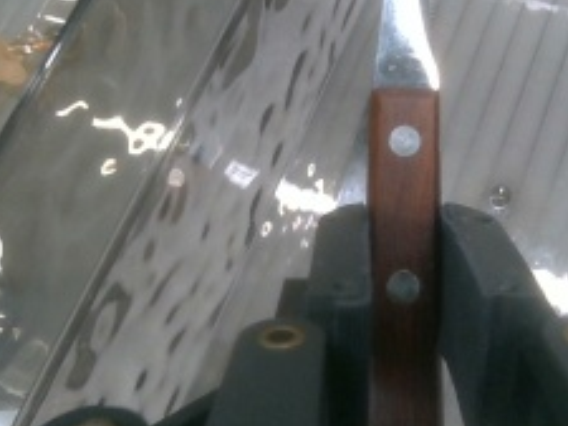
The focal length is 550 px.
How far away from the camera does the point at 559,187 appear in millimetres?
177

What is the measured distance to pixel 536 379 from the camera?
6.5cm

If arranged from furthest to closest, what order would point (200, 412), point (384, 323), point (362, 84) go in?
point (362, 84) > point (384, 323) > point (200, 412)

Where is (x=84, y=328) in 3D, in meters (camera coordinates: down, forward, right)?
(0.025, 0.122, -0.042)

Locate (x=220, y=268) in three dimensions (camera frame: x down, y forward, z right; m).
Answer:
(0.018, 0.179, -0.019)

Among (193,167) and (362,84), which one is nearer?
(193,167)

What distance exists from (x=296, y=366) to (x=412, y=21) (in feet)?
0.222

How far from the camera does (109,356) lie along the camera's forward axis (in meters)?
0.134

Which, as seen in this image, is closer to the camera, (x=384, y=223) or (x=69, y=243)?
(x=384, y=223)

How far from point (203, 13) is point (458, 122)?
9.6 centimetres

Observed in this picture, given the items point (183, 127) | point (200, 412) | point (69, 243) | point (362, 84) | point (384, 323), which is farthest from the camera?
point (362, 84)

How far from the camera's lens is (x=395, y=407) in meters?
0.087

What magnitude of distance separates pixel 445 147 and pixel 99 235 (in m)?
0.120

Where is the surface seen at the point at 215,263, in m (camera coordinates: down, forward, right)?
(0.016, 0.173, -0.020)

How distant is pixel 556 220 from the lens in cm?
17.4

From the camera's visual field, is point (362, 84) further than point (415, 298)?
Yes

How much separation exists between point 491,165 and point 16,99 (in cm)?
18.8

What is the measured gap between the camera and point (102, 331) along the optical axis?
0.420 feet

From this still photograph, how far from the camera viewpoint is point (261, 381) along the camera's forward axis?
0.203ft

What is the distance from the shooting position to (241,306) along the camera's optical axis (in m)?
0.191

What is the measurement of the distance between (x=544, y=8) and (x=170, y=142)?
0.153m

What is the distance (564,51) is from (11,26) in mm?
224

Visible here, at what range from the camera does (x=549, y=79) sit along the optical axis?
18.8 cm
